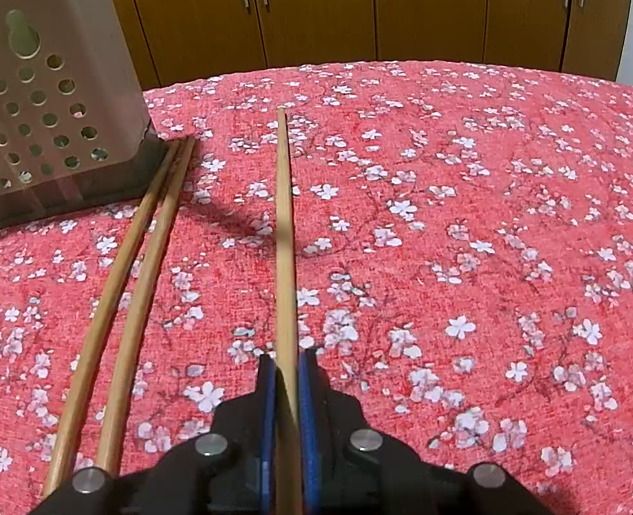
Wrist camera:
Taking the tablecloth at (548, 236) as the reference, the spot at (476, 22) is farther away by 38.8 inches.
The distance from the camera to the spot at (575, 134) is 8.8 inches.
The estimated depth of the spot at (484, 394) from the camera is 4.6 inches.
Seen from the camera, of the spot at (213, 59) and the spot at (172, 487) the further one is the spot at (213, 59).
When the spot at (299, 8) and the spot at (236, 450) are compared by camera distance, the farther is the spot at (299, 8).
